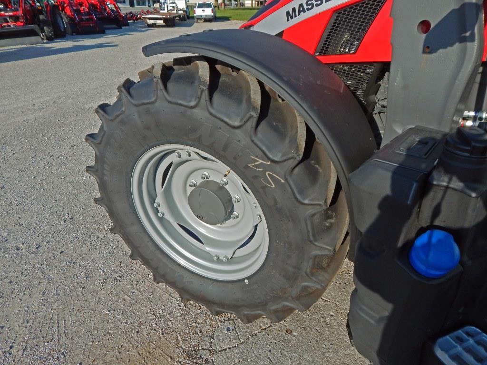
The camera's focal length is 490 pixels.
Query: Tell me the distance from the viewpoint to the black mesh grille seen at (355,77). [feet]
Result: Roughly 7.8 feet.
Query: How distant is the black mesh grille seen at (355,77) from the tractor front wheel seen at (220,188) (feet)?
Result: Roughly 2.8 feet.
